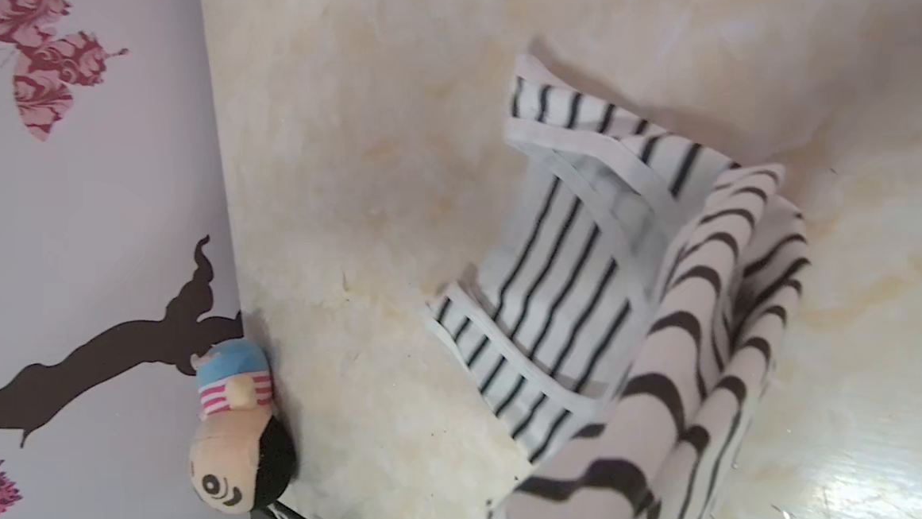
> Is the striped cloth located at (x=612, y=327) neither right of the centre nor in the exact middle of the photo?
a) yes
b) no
b
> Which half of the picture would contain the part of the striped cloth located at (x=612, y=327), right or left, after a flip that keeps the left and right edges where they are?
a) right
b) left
a
